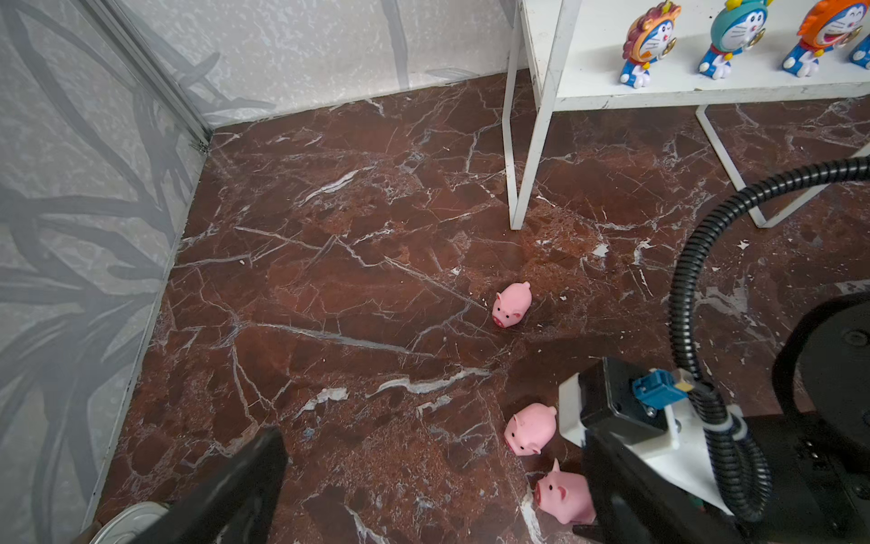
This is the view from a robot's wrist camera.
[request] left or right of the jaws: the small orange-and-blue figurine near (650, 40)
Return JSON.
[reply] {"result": "right"}
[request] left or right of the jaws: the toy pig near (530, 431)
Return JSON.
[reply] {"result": "right"}
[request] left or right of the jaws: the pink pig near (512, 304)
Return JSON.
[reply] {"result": "right"}
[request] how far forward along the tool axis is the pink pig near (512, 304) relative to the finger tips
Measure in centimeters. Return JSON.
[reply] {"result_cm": 20.3}
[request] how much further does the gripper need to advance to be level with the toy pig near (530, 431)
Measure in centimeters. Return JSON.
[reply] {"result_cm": 11.2}
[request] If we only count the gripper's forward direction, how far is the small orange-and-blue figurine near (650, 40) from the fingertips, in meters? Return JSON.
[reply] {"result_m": 0.194}
